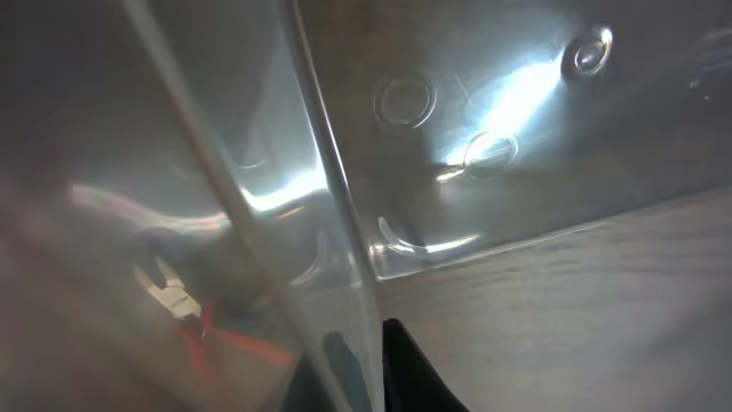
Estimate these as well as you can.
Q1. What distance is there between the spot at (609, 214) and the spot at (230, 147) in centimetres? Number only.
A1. 16.2

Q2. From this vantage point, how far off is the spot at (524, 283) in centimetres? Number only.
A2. 17.5

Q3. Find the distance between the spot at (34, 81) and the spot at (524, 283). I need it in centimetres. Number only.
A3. 20.4

